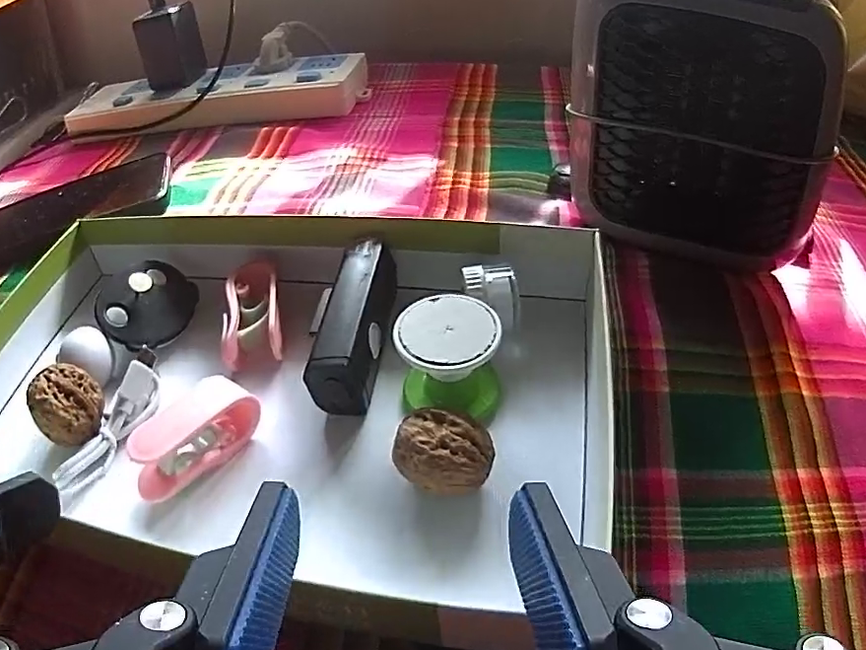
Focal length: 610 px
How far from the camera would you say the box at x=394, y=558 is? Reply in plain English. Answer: I'd say 0.169 m.
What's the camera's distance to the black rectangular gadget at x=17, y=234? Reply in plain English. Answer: 0.321 m from the camera.
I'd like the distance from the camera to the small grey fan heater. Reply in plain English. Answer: The camera is 0.191 m from the small grey fan heater.
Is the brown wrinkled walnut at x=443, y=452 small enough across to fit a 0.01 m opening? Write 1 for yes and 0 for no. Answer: 0
